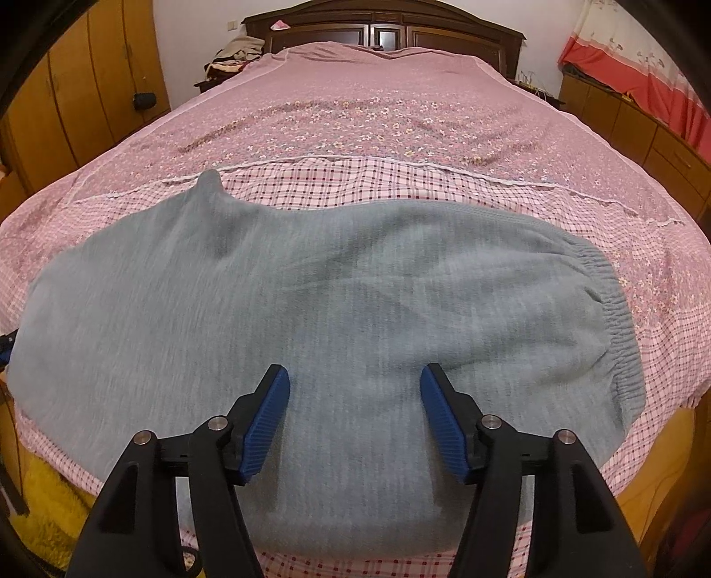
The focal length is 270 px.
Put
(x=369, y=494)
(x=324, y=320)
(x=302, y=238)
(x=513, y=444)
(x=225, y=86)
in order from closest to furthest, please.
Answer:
(x=513, y=444), (x=369, y=494), (x=324, y=320), (x=302, y=238), (x=225, y=86)

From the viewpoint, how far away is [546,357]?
0.336 ft

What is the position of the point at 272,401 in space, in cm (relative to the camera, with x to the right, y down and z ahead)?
(-3.0, 3.6, 9.0)

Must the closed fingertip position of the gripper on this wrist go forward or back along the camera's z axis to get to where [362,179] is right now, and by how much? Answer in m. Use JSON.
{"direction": "forward", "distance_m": 0.058}

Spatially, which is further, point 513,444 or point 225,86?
point 225,86

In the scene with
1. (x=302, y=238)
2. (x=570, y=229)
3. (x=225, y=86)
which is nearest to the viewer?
(x=302, y=238)

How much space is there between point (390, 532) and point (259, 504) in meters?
0.051

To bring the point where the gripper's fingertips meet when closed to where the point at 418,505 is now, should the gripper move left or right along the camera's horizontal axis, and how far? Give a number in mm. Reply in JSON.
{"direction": "right", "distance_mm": 22}

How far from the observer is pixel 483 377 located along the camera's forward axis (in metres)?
0.102

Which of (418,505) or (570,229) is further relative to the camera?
(570,229)

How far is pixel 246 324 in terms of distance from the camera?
0.122 meters

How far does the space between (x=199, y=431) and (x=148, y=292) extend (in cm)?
11.1

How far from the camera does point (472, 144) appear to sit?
9.56 inches

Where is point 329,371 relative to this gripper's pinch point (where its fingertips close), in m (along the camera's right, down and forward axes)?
(-0.012, -0.007, -0.019)

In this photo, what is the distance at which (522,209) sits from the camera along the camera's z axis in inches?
6.99

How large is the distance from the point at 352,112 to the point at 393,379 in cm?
32.2

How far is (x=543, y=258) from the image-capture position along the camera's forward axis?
0.130 m

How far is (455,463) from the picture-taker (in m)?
0.067

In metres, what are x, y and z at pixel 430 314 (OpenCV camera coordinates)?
(0.033, 0.007, 0.118)

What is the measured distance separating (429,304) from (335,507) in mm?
95

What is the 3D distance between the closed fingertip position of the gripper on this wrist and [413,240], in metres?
0.075

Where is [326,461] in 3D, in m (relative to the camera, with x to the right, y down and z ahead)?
(-0.011, 0.062, 0.091)

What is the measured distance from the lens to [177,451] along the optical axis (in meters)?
0.060

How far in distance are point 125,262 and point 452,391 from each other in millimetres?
213

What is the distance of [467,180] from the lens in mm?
200

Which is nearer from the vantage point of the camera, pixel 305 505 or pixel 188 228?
pixel 305 505

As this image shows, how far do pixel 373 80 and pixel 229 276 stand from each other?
0.618 metres
